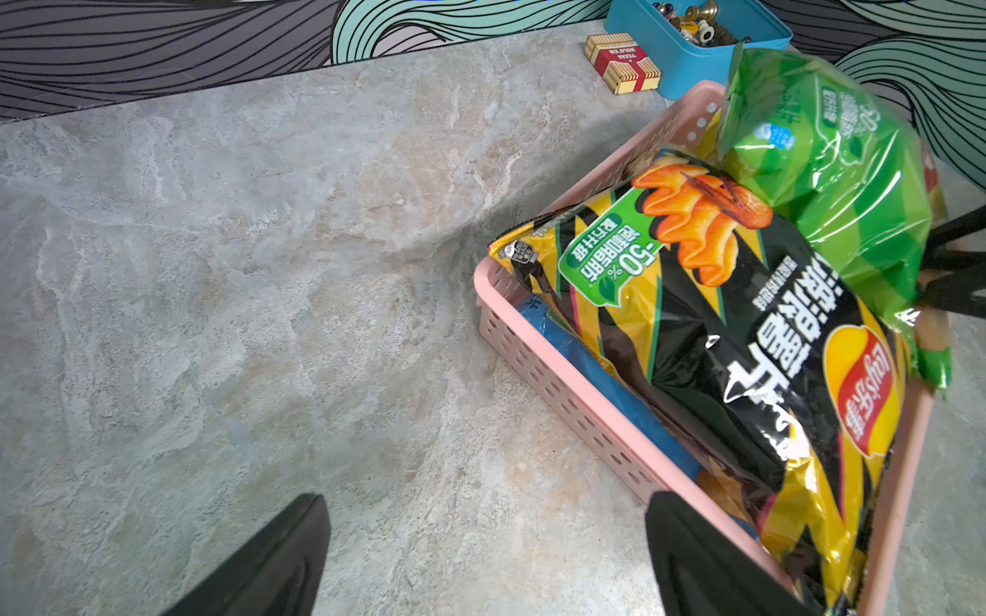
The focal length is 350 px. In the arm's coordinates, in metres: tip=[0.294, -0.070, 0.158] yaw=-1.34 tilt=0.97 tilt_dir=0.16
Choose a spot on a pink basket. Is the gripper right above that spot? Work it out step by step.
Pink basket: pixel (491, 276)
Going straight down, the gripper lands at: (465, 512)
Error right in the picture ≈ 0.011 m
Error up in the picture ≈ 0.124 m
Picture right, in the arm's axes = (cos(yaw), sin(yaw)) = (cos(-1.34), sin(-1.34)) = (0.229, -0.973)
Picture up, in the arm's axes = (-sin(yaw), cos(yaw)) = (0.973, 0.229)
Move = error right * picture right + error up * picture up = 0.011 * (0.229, -0.973) + 0.124 * (0.973, 0.229) = (0.123, 0.018) m
New position = tip + move = (0.294, -0.070) + (0.123, 0.018) = (0.417, -0.052) m
Distance to move = sqrt(0.123^2 + 0.018^2) = 0.124 m
Lined up (within 0.02 m)? 0.124 >= 0.02, so no
